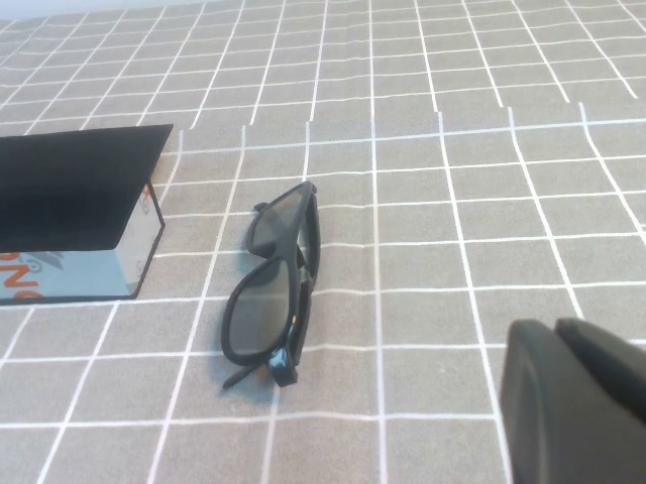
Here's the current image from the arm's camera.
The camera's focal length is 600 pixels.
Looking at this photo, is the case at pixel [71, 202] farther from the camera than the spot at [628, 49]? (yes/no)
No.
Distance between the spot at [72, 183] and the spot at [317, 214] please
Roughly 15.1 cm.
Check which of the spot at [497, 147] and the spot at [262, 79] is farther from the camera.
The spot at [262, 79].
